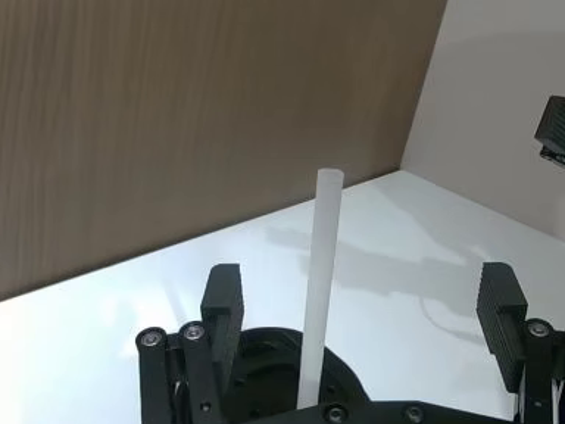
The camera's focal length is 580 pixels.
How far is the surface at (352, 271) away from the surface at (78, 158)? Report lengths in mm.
Estimated: 277 millimeters.

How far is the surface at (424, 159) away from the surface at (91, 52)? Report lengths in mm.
Estimated: 577 millimeters.

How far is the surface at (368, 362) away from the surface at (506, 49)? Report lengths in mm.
Estimated: 495 millimeters.

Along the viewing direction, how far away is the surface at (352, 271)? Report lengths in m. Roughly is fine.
0.57 meters or so.

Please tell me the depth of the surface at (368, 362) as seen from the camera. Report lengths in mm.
Estimated at 451 millimeters.

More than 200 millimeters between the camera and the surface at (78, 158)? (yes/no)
yes

